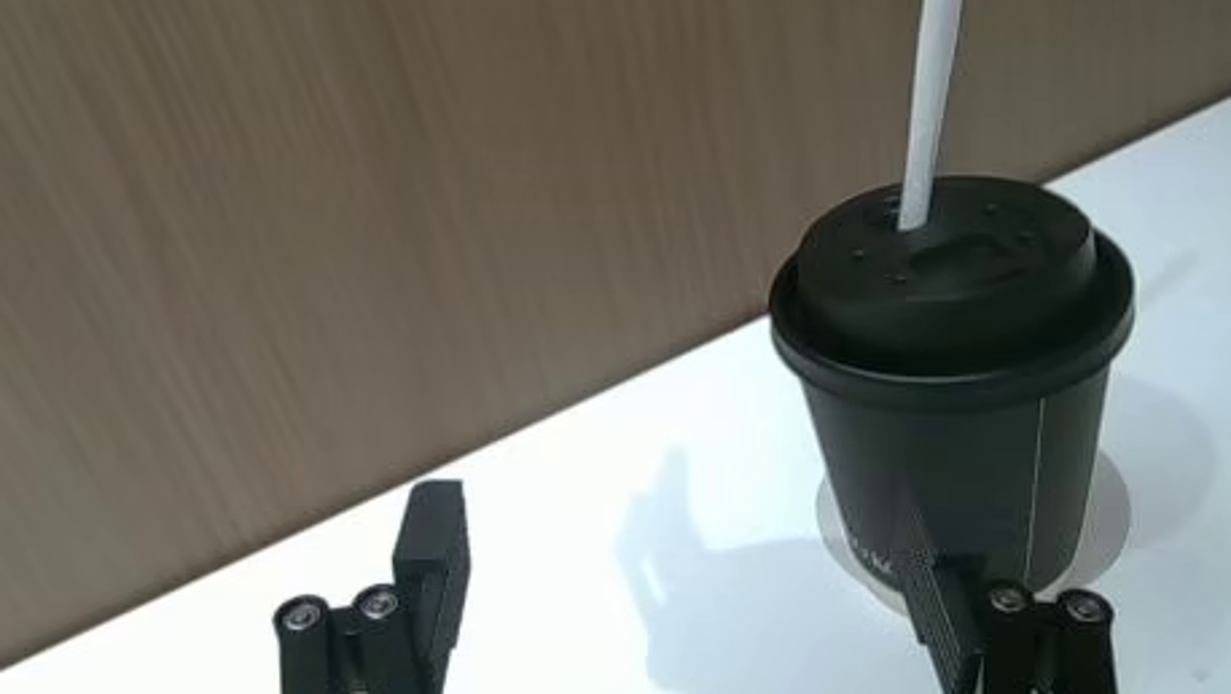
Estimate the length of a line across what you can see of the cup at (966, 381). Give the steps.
Real span ~ 7.2 cm
Edge pixels: (803, 378), (1107, 384)
Span in the image = sqrt((1107 - 803)**2 + (384 - 378)**2) = 304 px
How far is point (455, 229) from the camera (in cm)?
37.8
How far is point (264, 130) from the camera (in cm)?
33.5
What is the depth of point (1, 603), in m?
0.359
